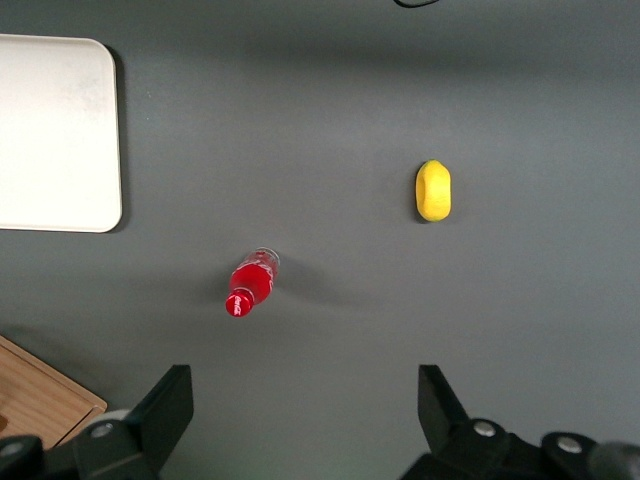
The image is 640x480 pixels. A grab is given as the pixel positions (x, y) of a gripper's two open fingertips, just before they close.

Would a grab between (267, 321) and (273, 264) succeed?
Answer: No

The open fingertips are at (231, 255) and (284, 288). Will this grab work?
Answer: No

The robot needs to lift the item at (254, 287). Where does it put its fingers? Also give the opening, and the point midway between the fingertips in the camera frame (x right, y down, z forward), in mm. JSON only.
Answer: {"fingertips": [[240, 263], [253, 326]], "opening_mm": 75, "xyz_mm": [-87, 62, 431]}

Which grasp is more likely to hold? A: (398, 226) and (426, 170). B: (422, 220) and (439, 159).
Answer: B

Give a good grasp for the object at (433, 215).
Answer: [[406, 194], [455, 188]]

